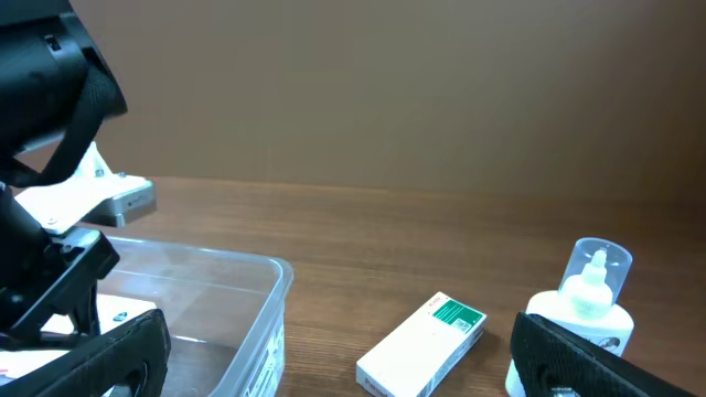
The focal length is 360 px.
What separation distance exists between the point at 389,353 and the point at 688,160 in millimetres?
600

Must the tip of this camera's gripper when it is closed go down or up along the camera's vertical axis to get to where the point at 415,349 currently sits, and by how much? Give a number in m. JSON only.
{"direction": "down", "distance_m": 0.088}

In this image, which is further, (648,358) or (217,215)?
(217,215)

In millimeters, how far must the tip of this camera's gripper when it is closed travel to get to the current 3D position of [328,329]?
262

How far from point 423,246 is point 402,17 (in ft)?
1.079

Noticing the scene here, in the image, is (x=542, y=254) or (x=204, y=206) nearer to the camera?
(x=542, y=254)

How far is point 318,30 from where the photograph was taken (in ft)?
1.760

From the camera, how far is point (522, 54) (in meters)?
0.519

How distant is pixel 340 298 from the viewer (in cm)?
38.1

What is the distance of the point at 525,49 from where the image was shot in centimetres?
51.5

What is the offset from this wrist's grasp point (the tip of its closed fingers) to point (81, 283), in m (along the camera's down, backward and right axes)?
(0.014, -0.104, -0.151)

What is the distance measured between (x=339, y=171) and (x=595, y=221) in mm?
412

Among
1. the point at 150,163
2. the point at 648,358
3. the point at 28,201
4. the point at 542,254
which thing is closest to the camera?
the point at 28,201

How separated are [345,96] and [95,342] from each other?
0.541 metres

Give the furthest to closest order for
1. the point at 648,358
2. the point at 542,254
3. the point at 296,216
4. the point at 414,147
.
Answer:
the point at 414,147
the point at 296,216
the point at 542,254
the point at 648,358

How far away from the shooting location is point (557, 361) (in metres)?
0.076

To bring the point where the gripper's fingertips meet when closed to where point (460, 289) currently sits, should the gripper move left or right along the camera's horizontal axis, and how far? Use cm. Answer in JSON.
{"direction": "right", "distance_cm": 12.3}

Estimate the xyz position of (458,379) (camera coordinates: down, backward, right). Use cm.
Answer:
(15.0, -29.2, 8.9)

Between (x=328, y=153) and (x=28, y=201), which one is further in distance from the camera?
(x=328, y=153)

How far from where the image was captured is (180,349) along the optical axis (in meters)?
0.316

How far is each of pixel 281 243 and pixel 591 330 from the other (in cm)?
35.2

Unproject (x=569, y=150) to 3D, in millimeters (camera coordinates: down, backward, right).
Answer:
(-75, -573, 355)

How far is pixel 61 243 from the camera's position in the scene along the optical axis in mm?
202

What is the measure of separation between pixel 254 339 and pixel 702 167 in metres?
0.721

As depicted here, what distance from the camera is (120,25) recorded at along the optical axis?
1.856ft

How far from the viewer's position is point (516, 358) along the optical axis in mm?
94

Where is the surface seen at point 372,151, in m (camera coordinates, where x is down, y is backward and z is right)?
(-0.078, -0.613, 0.039)
